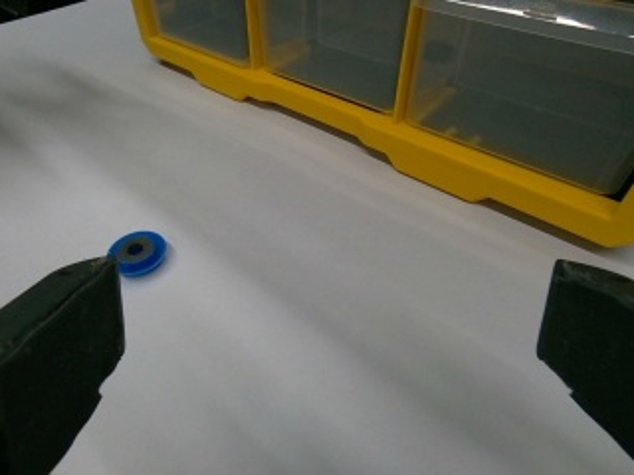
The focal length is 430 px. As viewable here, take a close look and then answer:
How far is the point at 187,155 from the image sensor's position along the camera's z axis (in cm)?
28.0

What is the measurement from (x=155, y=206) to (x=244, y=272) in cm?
7.6

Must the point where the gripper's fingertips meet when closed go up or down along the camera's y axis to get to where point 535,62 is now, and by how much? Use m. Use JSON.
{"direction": "up", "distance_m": 0.086}

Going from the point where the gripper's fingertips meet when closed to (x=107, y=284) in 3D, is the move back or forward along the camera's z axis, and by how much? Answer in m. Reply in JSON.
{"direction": "back", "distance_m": 0.031}

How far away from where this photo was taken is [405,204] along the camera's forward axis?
0.805 ft

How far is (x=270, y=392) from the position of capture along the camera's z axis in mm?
167

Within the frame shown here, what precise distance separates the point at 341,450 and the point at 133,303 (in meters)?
0.11

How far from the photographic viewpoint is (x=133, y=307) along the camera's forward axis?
194 millimetres

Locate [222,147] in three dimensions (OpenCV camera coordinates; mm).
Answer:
(-64, -61, 286)

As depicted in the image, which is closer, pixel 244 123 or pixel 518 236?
pixel 518 236

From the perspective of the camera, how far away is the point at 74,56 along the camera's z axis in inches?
15.71

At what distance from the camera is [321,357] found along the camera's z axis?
178 millimetres

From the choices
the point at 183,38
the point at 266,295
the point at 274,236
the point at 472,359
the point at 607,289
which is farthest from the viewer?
the point at 183,38

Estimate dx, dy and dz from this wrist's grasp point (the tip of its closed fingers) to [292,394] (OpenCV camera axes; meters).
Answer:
(-0.011, 0.055, 0.054)

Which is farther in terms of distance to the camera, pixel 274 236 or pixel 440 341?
pixel 274 236

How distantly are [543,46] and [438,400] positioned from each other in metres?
0.16

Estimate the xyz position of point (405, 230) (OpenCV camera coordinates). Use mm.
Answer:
(46, -4, 231)

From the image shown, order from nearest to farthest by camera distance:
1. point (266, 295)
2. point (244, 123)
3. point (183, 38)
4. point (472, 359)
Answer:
1. point (472, 359)
2. point (266, 295)
3. point (244, 123)
4. point (183, 38)

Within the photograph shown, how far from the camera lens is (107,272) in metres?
0.08

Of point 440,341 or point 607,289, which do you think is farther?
point 440,341

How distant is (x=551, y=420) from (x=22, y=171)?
31.8 cm

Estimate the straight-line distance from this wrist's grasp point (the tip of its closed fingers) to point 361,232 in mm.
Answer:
120

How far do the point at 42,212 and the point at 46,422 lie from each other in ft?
0.71

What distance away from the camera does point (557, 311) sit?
81 millimetres

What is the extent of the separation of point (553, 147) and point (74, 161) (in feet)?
0.93

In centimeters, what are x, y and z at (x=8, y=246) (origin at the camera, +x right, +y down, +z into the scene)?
(-16.7, 0.5, 22.1)

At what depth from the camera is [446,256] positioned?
0.22 meters
